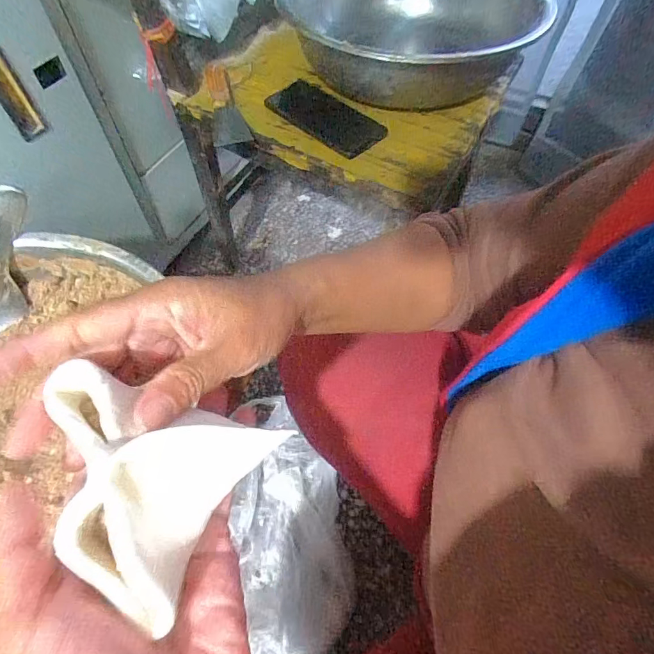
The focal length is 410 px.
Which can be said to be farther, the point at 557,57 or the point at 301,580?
the point at 557,57

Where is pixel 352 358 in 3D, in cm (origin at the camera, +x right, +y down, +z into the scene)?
(2.4, 2.9, 40.7)

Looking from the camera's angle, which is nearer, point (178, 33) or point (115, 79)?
point (178, 33)

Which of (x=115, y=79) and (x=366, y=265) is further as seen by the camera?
(x=115, y=79)

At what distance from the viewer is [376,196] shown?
1.589 ft

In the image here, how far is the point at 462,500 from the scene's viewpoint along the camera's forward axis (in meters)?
0.251

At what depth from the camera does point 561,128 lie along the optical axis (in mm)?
1064

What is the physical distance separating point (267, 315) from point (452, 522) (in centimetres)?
16.8

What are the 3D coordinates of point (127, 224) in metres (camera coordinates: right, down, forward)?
(-0.361, -0.186, 0.719)

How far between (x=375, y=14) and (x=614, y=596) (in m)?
0.801

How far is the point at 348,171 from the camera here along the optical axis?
0.484m

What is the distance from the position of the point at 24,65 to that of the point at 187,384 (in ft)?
1.664

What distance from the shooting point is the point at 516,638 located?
0.654ft

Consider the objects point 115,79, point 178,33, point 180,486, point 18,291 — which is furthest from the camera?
point 115,79

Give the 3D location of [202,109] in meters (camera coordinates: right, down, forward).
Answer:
(-0.174, -0.305, 0.549)

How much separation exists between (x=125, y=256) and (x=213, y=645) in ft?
1.305

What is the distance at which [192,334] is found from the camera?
0.207 meters

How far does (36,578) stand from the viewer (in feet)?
0.497

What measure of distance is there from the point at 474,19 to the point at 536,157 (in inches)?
20.33

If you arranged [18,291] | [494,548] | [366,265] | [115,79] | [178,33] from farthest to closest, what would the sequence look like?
[115,79] → [178,33] → [18,291] → [366,265] → [494,548]

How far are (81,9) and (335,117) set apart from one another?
0.351 meters

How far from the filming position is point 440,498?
0.268 m

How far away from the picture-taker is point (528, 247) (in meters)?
0.277
